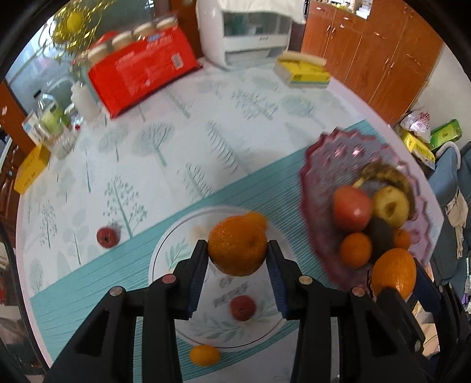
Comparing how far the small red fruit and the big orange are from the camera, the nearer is the big orange.
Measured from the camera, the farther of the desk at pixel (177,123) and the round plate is the desk.
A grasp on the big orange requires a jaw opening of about 36 millimeters.
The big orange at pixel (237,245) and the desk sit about 312 millimeters from each other.
